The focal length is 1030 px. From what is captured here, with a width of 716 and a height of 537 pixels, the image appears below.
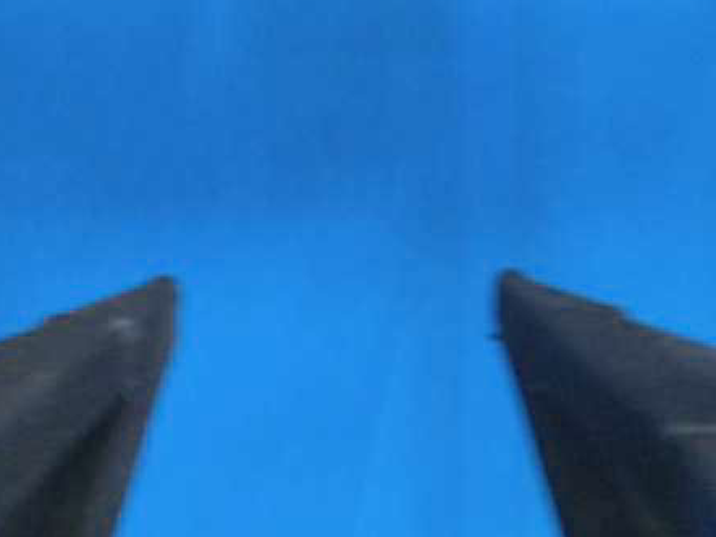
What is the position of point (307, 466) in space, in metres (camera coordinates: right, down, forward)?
(-0.012, 0.046, 0.241)

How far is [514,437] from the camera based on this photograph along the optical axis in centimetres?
23.7

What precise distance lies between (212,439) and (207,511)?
18 mm

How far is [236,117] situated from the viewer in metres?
0.234

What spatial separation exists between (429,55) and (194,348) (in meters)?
0.086

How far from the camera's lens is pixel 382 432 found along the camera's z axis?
239 millimetres

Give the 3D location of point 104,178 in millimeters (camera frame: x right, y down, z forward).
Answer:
(-58, -21, 237)

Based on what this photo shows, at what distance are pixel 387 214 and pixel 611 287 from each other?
2.11 inches

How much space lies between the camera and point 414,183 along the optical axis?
0.234 metres

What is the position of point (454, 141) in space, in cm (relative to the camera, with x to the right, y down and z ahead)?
(2.2, -2.9, 23.2)

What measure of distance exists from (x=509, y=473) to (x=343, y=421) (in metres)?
0.040

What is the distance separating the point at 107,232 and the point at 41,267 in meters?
0.018

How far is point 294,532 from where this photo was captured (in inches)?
9.54

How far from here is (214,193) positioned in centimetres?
23.6

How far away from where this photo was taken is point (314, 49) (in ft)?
0.761

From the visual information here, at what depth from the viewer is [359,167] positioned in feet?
0.767

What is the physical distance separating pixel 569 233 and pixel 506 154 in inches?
0.90

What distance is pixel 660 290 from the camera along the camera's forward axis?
23.2 centimetres
